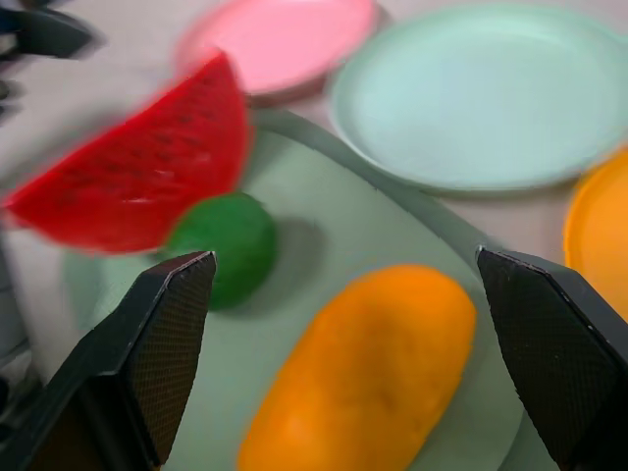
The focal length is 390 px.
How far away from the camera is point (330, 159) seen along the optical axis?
10.36 inches

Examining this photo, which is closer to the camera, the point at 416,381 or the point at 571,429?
the point at 571,429

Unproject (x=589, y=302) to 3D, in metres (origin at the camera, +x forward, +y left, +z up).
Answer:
(0.066, -0.049, -0.012)

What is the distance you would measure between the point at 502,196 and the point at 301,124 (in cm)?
15.0

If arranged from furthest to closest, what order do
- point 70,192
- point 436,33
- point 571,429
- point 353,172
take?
1. point 436,33
2. point 353,172
3. point 70,192
4. point 571,429

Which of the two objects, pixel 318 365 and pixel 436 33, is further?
pixel 436 33

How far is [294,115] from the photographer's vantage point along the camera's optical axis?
11.74 inches

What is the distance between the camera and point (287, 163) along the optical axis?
27.2cm

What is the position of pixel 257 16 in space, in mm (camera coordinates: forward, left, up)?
(415, 55, 238)

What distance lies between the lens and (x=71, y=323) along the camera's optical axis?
0.783ft

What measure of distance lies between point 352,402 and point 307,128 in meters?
0.21

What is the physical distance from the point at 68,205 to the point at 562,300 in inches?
8.69

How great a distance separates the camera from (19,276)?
0.897ft

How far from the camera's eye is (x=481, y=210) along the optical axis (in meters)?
0.21

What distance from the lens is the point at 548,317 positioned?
7.1 cm

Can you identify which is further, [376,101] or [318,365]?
[376,101]

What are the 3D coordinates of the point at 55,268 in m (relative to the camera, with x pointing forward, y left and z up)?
(0.269, 0.178, -0.023)

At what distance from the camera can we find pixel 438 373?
137 millimetres

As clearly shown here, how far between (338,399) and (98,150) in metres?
0.18

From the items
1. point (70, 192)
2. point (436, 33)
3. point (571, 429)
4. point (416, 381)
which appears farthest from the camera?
point (436, 33)

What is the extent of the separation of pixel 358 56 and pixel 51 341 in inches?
11.44

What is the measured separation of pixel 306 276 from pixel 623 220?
159 mm

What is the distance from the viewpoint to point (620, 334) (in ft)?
0.20
